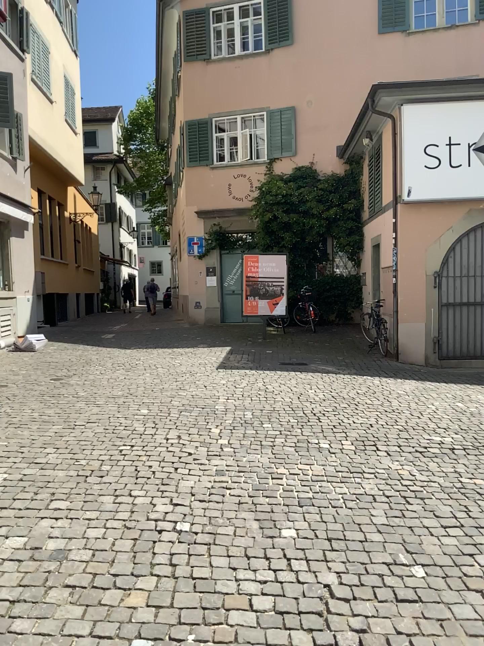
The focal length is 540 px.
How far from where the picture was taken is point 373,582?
8.54 ft

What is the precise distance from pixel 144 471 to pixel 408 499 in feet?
6.09

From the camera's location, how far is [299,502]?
3.50 m

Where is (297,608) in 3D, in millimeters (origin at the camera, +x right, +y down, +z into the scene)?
(241, 1271, 2381)

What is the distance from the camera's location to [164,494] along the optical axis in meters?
3.52

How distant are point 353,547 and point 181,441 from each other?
81.2 inches

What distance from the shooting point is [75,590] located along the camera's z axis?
2.45 metres

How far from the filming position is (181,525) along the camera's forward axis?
3111 mm

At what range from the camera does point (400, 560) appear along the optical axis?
2.81m

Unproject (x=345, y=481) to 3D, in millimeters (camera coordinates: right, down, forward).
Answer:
(741, 1164, 3891)

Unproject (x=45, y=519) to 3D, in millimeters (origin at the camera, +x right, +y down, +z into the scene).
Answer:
(-1154, 1159, 3137)

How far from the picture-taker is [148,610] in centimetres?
232

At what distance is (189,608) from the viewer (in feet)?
7.69

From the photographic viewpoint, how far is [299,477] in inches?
156
